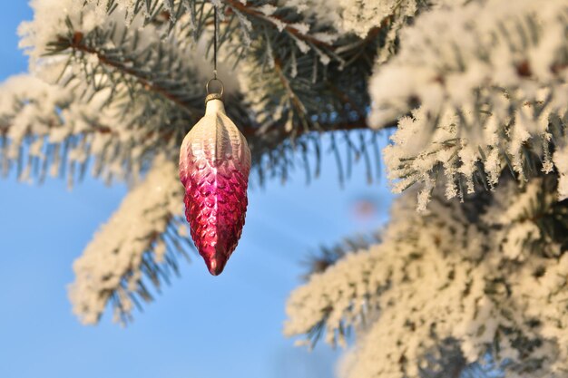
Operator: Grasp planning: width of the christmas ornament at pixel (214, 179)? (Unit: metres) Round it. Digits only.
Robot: 0.03
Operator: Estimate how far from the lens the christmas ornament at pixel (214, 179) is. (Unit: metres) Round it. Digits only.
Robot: 0.48
